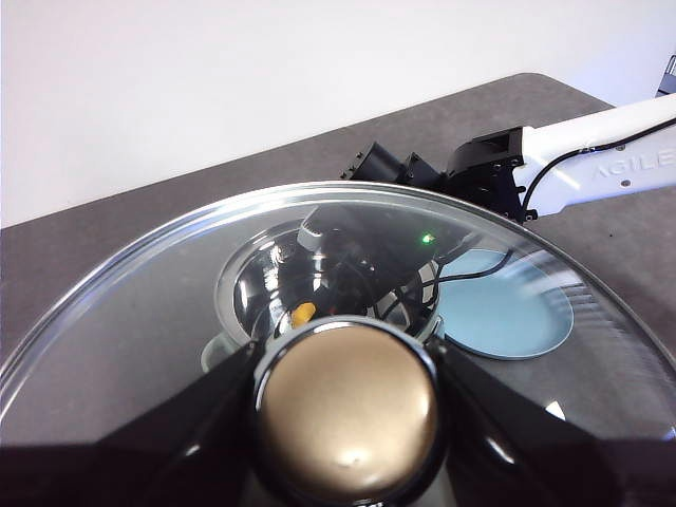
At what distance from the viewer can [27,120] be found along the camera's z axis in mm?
724

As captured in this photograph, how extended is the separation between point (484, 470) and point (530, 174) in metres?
0.381

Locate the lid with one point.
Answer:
(157,317)

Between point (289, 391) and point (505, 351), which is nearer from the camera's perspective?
point (289, 391)

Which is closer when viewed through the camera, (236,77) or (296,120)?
(236,77)

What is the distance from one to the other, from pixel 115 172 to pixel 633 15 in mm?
1368

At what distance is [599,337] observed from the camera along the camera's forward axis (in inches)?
7.78

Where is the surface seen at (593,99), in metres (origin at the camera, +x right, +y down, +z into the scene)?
(0.558, -0.349, 1.089)

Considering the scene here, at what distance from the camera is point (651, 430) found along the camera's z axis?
185 mm

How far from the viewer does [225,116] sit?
0.889 metres

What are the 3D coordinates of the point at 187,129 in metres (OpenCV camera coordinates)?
(-0.285, -0.225, 0.867)

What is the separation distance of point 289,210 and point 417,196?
0.209ft

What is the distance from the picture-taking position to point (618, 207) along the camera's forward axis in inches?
31.41

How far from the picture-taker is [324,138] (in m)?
0.998

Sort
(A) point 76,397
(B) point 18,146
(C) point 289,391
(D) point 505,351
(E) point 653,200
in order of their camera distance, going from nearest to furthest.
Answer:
(C) point 289,391
(A) point 76,397
(D) point 505,351
(B) point 18,146
(E) point 653,200

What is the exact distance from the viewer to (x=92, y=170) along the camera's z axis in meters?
0.826

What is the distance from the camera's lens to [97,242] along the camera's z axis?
776 millimetres

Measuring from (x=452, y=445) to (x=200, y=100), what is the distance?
0.849 m
